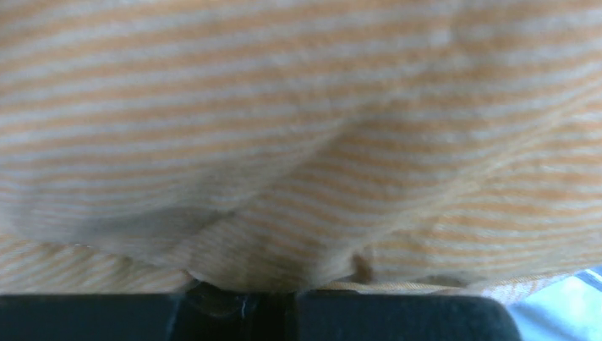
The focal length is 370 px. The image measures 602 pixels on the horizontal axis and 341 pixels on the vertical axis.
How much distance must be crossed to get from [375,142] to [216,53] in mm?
29

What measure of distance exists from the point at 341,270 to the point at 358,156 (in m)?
0.03

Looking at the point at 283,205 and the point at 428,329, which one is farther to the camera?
the point at 283,205

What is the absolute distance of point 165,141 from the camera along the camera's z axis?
59 millimetres

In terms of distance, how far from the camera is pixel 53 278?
7.8 cm

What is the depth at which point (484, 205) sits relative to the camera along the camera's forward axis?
2.81 inches

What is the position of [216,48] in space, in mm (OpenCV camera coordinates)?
(-13, -18, 54)

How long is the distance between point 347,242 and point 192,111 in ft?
0.12

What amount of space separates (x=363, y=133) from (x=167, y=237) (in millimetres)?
45

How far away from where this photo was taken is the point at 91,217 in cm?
6.7

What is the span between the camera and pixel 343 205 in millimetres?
67

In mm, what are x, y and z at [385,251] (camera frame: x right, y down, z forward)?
(17, 17, 74)

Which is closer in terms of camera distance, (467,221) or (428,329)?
(428,329)

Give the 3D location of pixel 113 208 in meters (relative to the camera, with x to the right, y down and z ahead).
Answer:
(-0.034, 0.007, 0.065)

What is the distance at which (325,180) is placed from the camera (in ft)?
0.22

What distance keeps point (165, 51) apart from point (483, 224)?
6.5cm

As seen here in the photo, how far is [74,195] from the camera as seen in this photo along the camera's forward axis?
0.206ft

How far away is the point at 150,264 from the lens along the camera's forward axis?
8.1 cm

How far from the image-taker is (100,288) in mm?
80

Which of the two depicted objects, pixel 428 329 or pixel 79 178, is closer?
pixel 428 329

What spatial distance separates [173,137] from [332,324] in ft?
0.13
